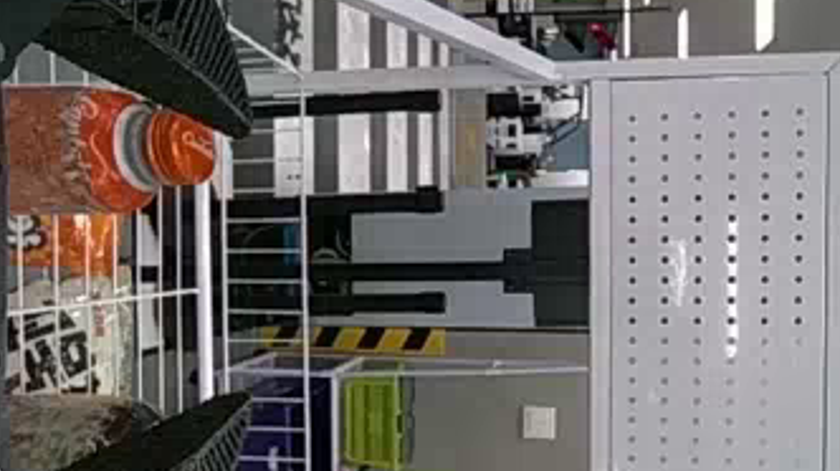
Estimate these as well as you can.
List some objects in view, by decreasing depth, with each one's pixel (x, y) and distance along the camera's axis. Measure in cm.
lime green crate: [378, 434], 188.5 cm
orange snack package: [34, 241], 46.3 cm
orange bottle: [69, 148], 24.7 cm

